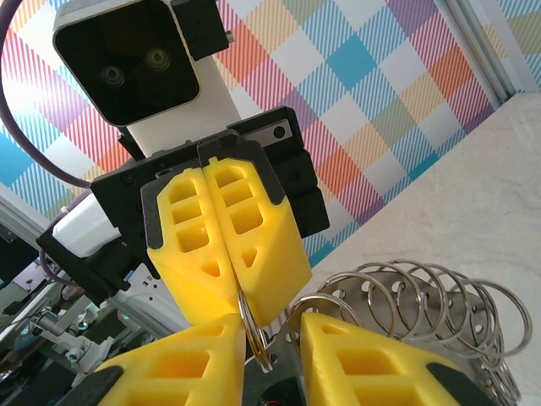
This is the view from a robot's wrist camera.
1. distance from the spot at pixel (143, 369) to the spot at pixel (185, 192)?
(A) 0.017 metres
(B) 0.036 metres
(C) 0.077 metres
(C)
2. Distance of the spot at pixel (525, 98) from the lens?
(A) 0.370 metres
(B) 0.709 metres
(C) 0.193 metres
(B)
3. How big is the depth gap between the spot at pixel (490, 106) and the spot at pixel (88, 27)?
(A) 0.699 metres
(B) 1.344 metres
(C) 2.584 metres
(A)
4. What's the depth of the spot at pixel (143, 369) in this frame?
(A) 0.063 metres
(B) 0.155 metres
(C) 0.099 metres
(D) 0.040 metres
(A)
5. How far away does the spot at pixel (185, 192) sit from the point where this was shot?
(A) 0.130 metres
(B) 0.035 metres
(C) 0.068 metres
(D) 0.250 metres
(A)
